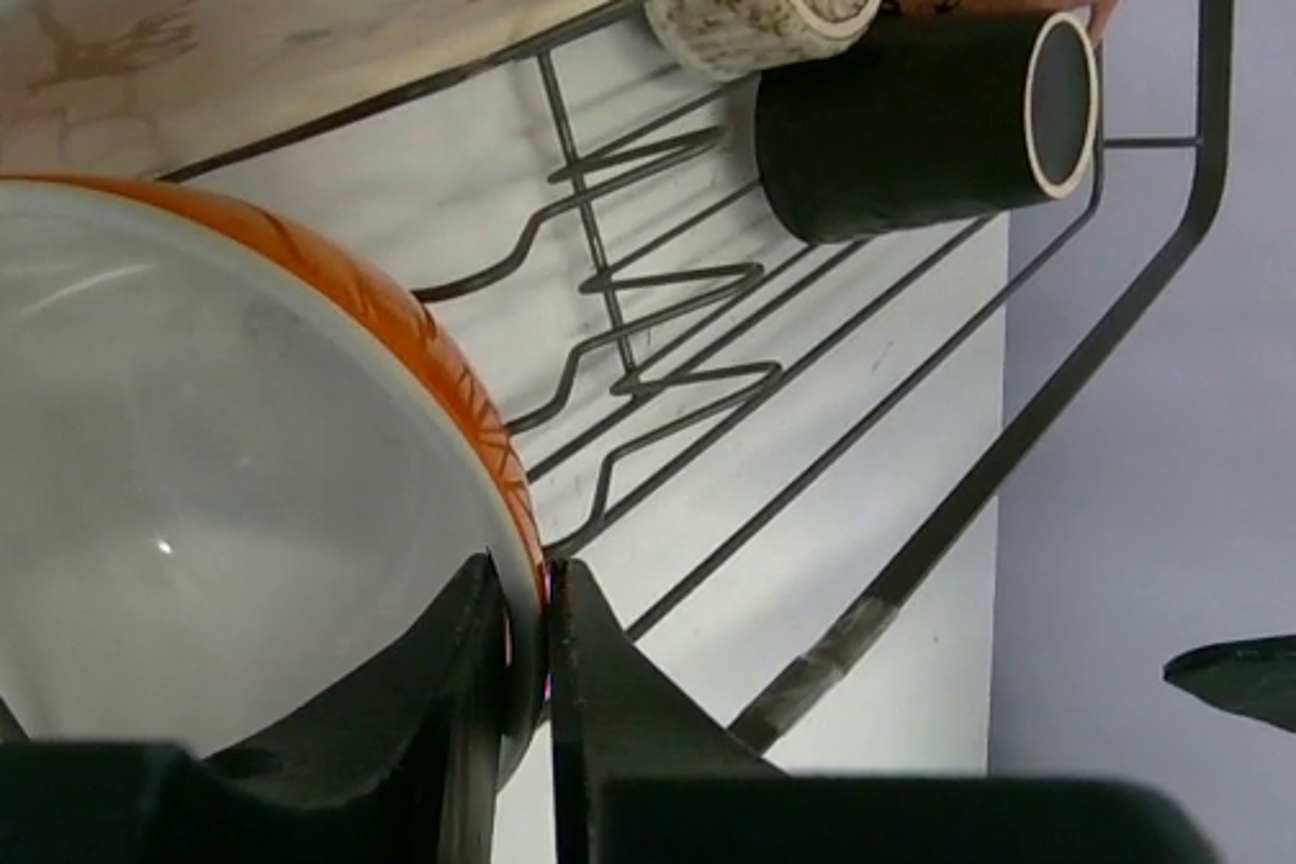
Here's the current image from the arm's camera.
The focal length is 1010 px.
### Set the gripper width for the dark cup: how wide is it in mm? Digits only.
57

### Tell me how far into the scene the dark cup sits, measured from the camera. [mm] Digits only.
269

### Okay, and how long is the dark cup in mm? Digits only.
96

